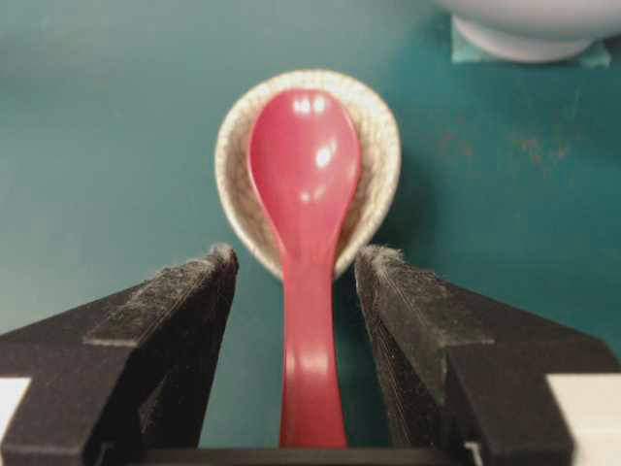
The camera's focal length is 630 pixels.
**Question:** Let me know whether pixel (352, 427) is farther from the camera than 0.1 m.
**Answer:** yep

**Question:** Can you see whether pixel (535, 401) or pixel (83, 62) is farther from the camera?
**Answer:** pixel (83, 62)

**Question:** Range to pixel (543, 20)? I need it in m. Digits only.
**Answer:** 0.218

